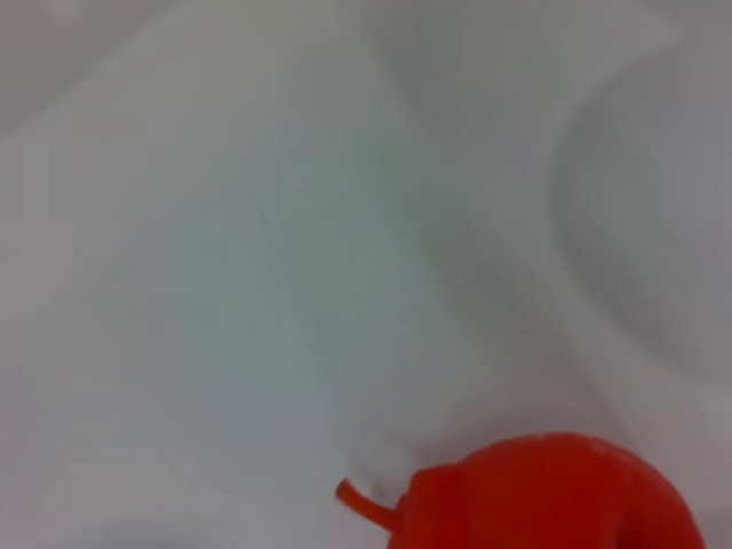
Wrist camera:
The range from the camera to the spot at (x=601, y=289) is 22.6 centimeters.
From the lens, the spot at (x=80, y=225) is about 25.1 centimeters away.
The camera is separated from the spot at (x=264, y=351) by 22.7 centimeters.
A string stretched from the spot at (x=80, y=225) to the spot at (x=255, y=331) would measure 7.8 centimeters.
